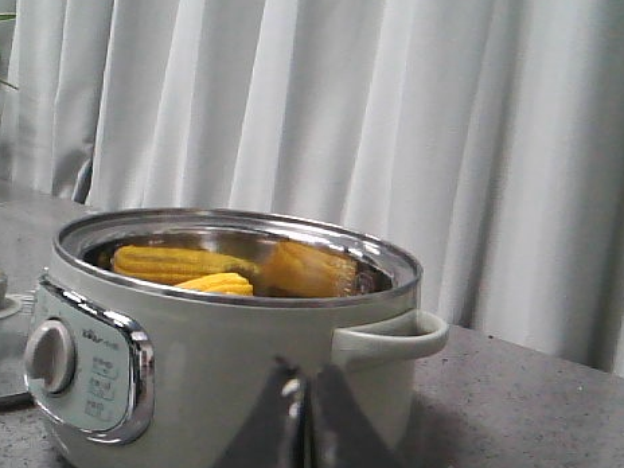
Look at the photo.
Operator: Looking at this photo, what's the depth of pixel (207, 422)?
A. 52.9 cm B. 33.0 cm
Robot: B
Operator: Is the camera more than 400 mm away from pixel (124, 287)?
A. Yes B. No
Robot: B
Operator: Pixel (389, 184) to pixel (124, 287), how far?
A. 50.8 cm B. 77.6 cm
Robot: A
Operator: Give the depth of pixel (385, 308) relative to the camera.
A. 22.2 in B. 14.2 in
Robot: B
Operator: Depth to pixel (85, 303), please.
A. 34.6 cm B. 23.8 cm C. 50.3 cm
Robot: A
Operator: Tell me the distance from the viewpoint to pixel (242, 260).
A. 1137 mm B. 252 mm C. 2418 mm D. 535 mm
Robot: D
